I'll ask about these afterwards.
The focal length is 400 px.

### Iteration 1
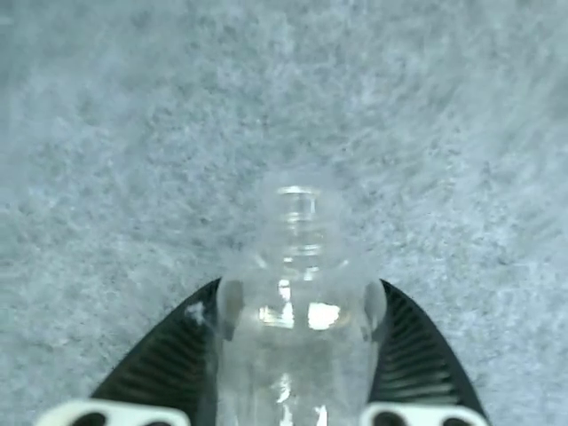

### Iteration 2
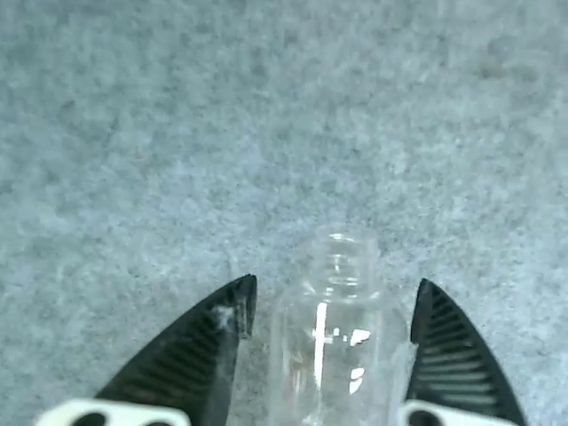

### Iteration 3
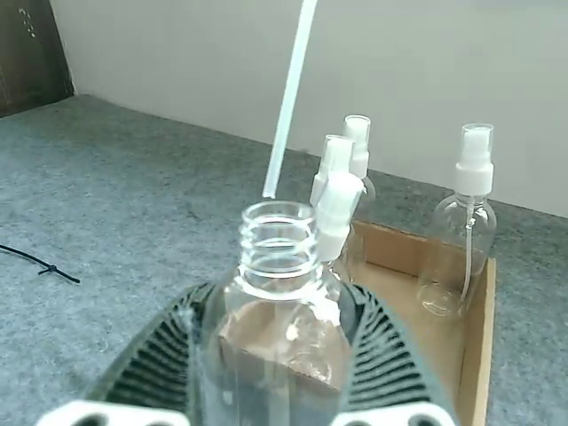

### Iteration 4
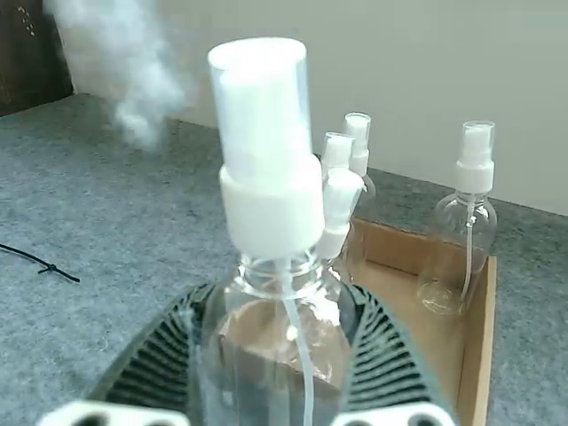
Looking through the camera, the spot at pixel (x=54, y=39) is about 65.6 cm away.
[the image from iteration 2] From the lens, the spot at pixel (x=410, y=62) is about 11.5 cm away.
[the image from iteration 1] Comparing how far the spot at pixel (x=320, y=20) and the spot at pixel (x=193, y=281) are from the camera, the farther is the spot at pixel (x=193, y=281).
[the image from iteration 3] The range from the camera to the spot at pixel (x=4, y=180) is 46.8 cm.
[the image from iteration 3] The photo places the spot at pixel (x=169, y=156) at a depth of 52.6 cm.
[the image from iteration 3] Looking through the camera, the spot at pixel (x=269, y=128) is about 55.5 cm away.
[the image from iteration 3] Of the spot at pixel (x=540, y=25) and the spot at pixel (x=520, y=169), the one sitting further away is the spot at pixel (x=520, y=169).
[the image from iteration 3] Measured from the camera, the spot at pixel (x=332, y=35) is 45.2 cm away.
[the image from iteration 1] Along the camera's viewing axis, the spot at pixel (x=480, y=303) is 13.3 cm out.
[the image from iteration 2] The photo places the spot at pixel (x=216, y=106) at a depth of 11.8 cm.
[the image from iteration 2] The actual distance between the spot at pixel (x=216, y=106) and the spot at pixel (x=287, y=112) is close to 2.1 cm.
